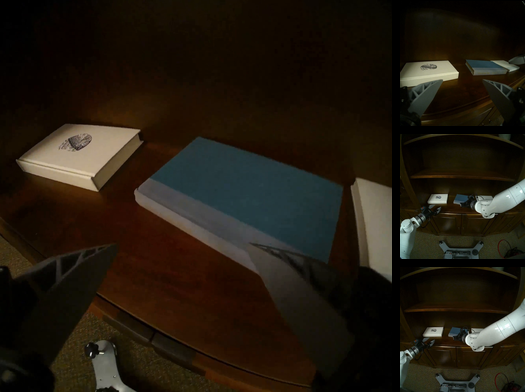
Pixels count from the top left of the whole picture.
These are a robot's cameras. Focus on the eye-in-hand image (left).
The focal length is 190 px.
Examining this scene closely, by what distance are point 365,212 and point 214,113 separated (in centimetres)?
26.0

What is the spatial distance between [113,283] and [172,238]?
86 mm

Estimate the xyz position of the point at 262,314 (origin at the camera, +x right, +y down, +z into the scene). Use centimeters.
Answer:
(6.6, 11.6, 17.9)

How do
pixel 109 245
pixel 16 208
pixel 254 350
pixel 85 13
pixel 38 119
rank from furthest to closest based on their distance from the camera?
pixel 38 119, pixel 16 208, pixel 85 13, pixel 254 350, pixel 109 245

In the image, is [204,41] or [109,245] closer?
[109,245]

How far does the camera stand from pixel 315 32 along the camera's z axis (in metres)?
0.177

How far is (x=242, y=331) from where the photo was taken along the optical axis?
0.170 meters

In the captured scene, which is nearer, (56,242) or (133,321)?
(133,321)

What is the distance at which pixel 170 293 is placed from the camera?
0.198 meters

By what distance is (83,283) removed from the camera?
73mm

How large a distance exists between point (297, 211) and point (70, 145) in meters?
0.419

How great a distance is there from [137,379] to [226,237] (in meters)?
0.880

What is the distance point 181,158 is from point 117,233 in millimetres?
150

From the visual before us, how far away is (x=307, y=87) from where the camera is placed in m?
0.227

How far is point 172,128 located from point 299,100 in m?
0.213

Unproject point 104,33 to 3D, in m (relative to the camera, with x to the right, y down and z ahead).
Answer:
(-0.147, -0.269, 0.263)

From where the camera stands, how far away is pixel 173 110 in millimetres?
327

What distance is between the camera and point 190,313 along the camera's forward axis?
184 millimetres

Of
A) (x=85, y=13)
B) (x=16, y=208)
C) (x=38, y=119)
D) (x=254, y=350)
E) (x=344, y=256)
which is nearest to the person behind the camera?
(x=254, y=350)

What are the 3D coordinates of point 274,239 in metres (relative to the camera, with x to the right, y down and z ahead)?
(0.083, 0.045, 0.201)

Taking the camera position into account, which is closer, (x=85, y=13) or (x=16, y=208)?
(x=85, y=13)

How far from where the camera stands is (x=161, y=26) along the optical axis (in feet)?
0.766

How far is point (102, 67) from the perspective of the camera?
0.313 m
